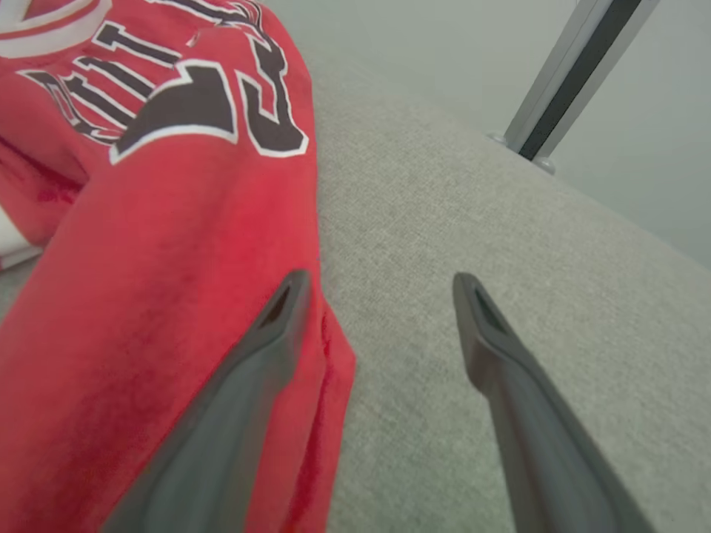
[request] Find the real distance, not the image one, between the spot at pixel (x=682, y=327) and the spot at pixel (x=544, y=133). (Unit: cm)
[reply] 43.6 cm
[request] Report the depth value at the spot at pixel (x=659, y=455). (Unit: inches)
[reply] 4.9 in
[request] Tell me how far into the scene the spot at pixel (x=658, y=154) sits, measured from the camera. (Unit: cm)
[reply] 44.3 cm
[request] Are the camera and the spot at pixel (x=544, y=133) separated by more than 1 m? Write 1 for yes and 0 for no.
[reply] 0
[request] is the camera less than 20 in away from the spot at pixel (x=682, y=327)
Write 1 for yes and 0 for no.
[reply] 1
